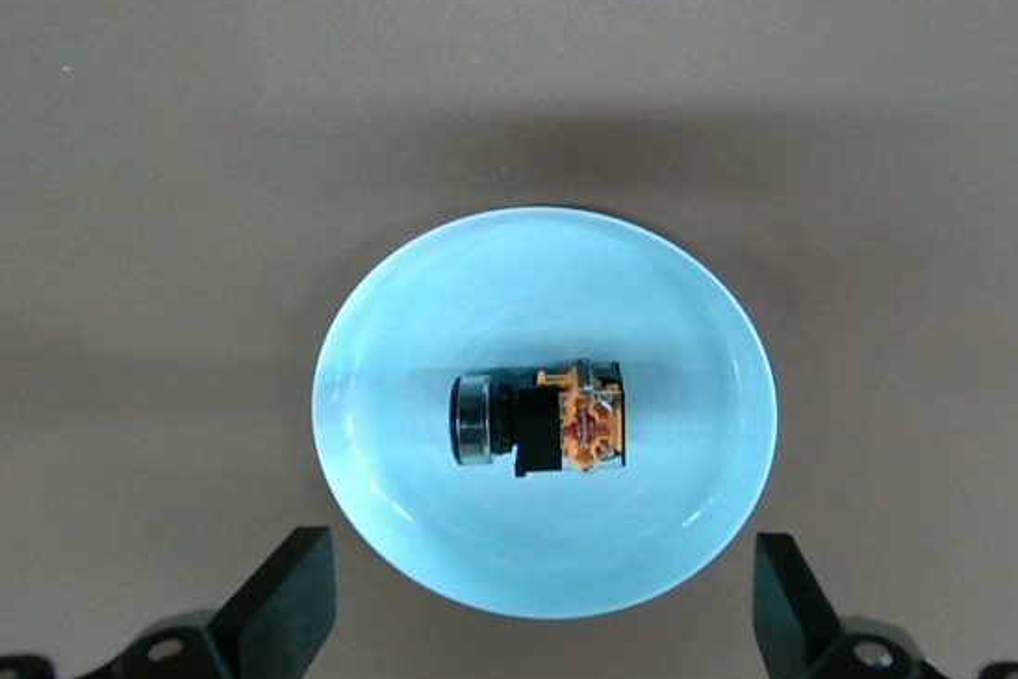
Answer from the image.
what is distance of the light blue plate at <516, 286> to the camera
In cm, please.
28.4 cm
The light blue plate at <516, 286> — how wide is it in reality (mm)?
183 mm
